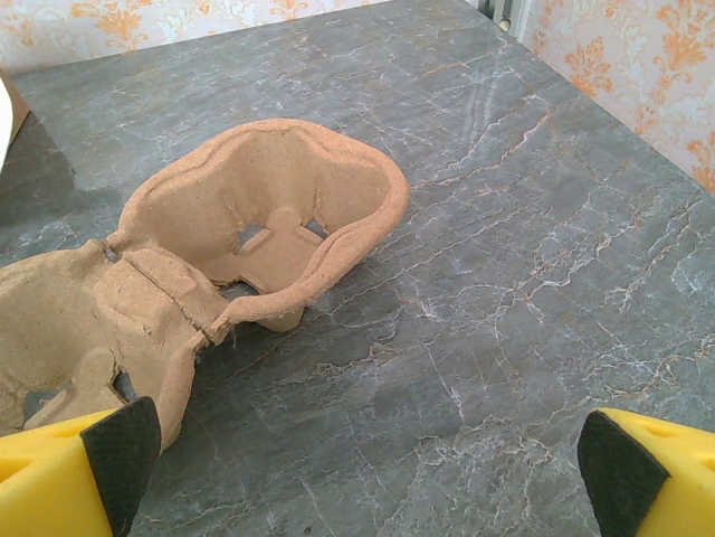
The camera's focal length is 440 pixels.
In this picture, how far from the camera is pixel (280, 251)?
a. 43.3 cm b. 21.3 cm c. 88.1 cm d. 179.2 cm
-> b. 21.3 cm
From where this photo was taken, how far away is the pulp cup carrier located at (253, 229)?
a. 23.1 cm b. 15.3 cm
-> a. 23.1 cm
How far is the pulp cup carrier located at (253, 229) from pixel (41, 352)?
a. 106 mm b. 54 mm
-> a. 106 mm
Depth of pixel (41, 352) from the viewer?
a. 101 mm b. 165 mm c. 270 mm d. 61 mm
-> b. 165 mm
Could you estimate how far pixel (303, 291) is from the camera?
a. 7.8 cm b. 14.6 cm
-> b. 14.6 cm
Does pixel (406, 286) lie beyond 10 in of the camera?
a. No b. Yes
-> a. No
